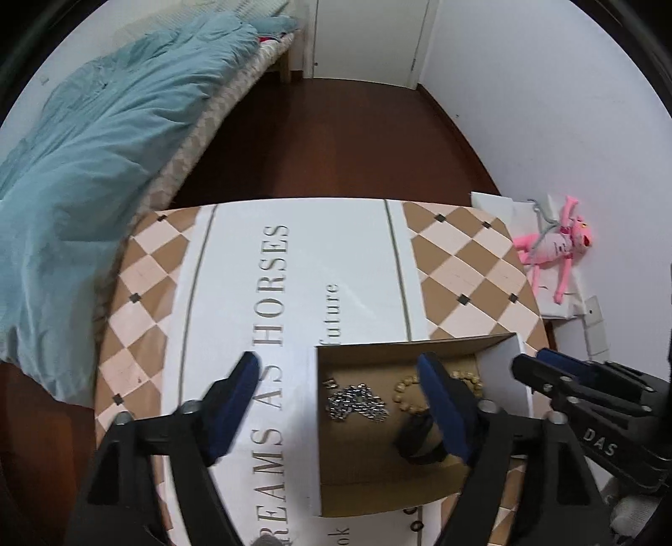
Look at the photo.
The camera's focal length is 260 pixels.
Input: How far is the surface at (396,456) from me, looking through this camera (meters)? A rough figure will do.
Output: around 0.19 meters
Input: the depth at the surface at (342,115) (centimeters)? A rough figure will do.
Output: around 127 centimeters
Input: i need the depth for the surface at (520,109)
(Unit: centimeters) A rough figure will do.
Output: around 69 centimeters
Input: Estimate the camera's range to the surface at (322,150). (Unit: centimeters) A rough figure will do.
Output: around 108 centimeters
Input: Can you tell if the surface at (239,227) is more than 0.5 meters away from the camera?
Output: no
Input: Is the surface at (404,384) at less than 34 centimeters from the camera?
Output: yes
